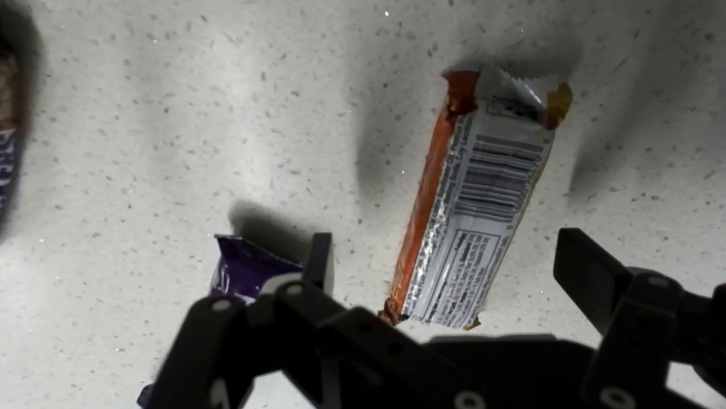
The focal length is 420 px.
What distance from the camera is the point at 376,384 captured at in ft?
0.267

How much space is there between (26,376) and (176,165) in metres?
0.186

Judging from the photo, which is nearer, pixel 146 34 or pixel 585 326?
pixel 146 34

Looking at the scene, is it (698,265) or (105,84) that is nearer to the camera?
(105,84)

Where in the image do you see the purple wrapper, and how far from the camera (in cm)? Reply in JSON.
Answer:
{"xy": [243, 270], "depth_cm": 17.6}

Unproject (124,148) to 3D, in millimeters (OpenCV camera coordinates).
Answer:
(-101, -24, 175)

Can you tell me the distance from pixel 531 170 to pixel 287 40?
9.8 centimetres

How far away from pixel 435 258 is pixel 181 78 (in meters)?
0.121

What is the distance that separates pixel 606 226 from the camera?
18.0 centimetres

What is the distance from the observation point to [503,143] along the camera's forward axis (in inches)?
5.41

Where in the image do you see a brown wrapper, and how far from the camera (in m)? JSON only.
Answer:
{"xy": [7, 113], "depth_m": 0.159}

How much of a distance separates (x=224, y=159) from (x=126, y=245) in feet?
0.234

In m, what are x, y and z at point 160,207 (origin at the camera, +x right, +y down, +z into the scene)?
(-0.093, 0.001, 0.188)

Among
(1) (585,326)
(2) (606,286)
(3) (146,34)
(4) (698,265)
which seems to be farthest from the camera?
(1) (585,326)

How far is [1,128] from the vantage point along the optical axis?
160 millimetres

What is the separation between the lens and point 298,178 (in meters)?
0.177

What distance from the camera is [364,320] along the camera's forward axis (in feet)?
0.314

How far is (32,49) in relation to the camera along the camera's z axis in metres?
0.157

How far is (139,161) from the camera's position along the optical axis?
177 millimetres
